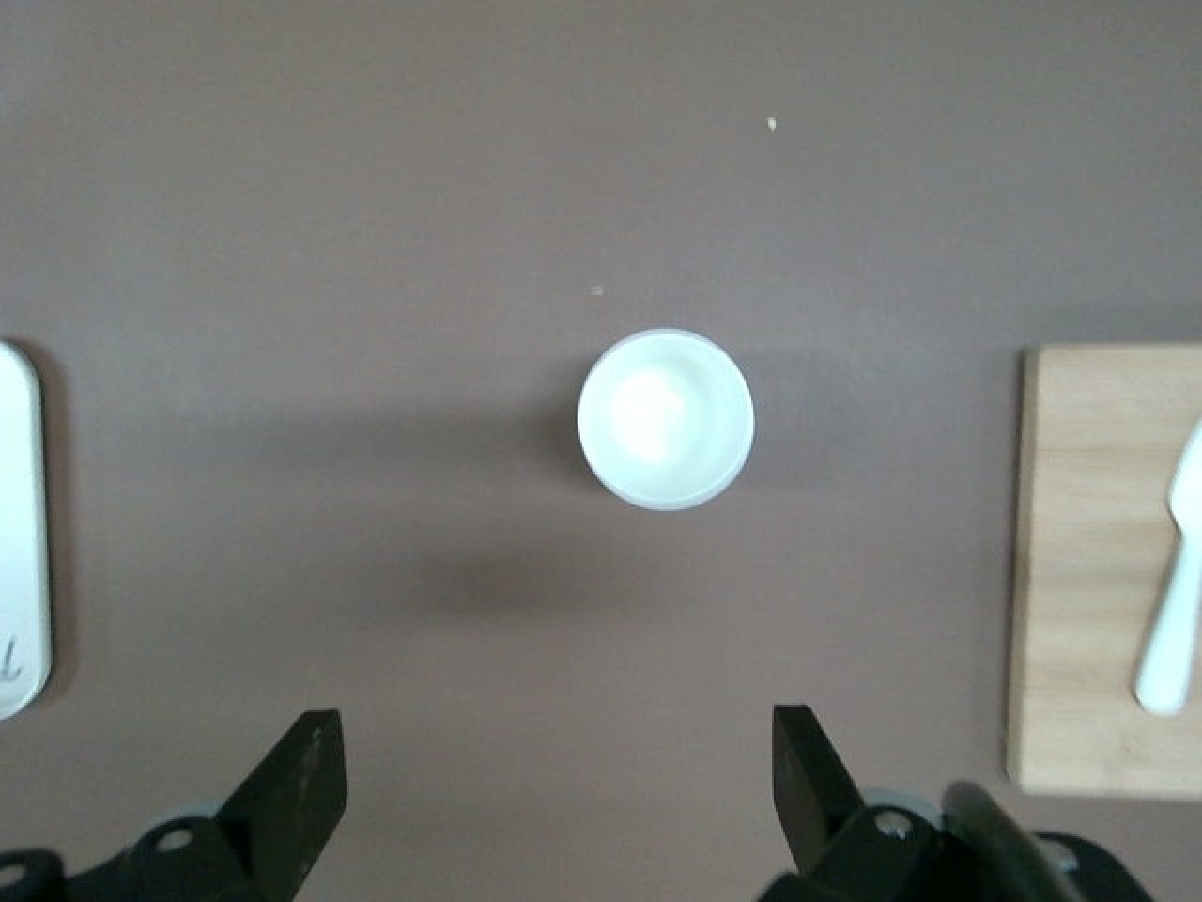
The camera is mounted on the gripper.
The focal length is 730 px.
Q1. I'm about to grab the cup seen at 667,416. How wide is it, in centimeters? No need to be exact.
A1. Close to 9cm.

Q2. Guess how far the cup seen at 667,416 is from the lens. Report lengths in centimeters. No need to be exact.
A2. It's roughly 38cm from the lens.

